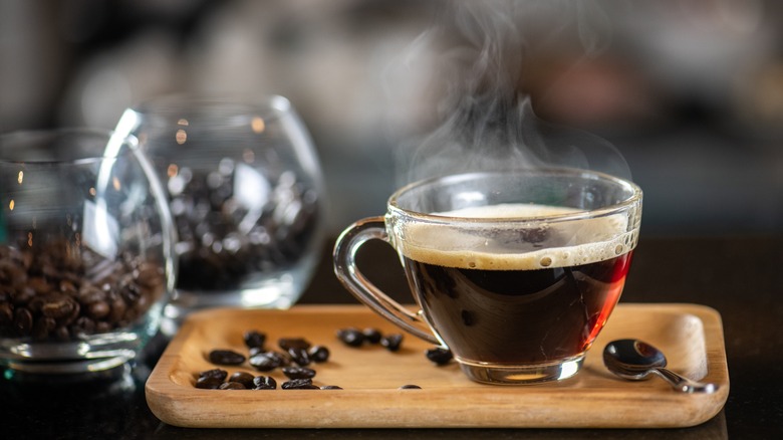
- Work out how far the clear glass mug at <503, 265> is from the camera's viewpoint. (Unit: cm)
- Approximately 51.1 cm
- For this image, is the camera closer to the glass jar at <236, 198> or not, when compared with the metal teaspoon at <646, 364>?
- No
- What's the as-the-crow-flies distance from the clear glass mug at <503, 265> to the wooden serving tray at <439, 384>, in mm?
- Approximately 55 mm
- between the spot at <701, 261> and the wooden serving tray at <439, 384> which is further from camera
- The spot at <701, 261>
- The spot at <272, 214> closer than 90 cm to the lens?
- Yes
